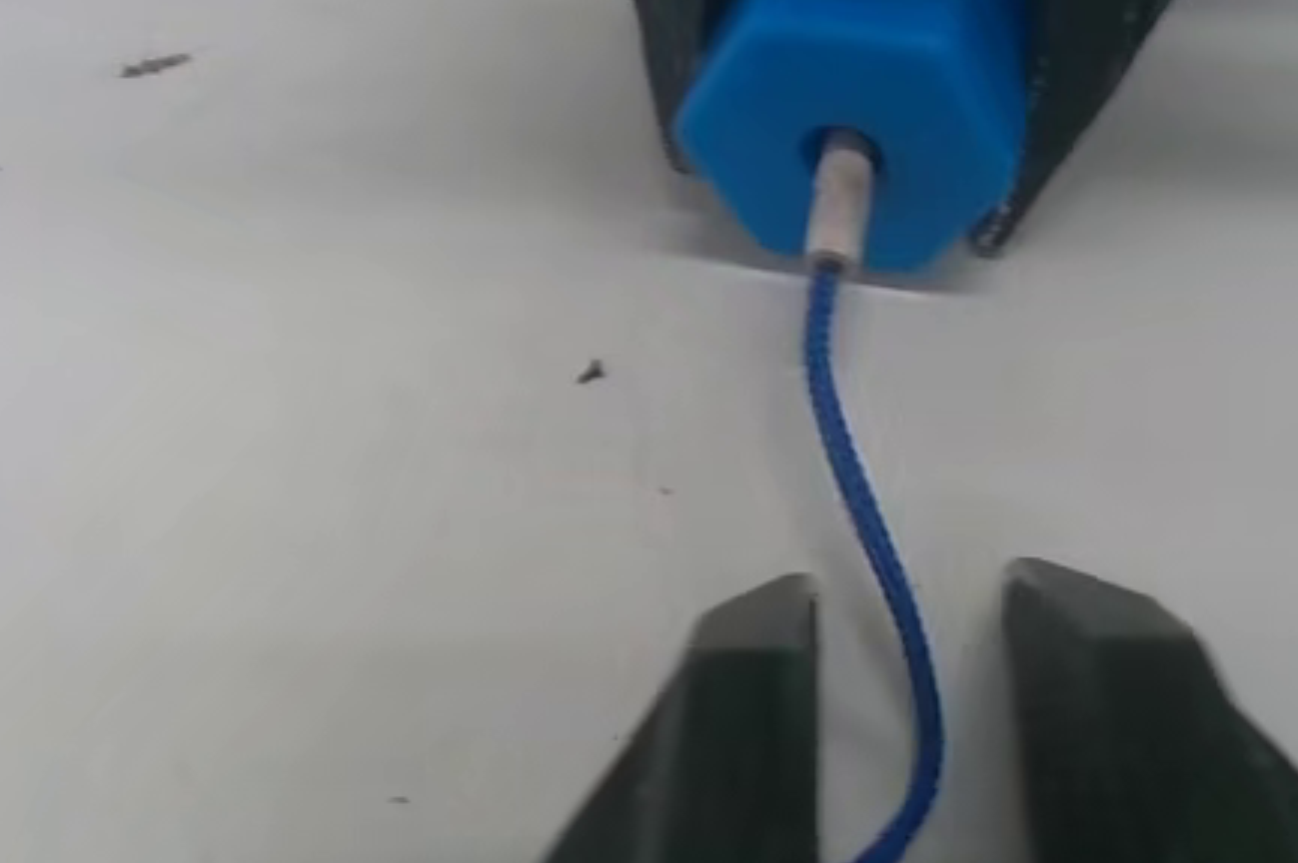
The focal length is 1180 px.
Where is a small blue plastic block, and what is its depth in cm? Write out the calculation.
Pixel: (879, 13)
Opposite edges: (724, 21), (1022, 74)
Size in pixels = √((1022 - 724)² + (74 - 21)²) = 303 px
True size ≈ 2.7 cm
Distance = focal length · true size / size in pixels = 1180 · 2.7 / 303 = 10.5 cm
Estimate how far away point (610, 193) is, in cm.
12.7
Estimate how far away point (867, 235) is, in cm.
11.2
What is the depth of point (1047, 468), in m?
0.106
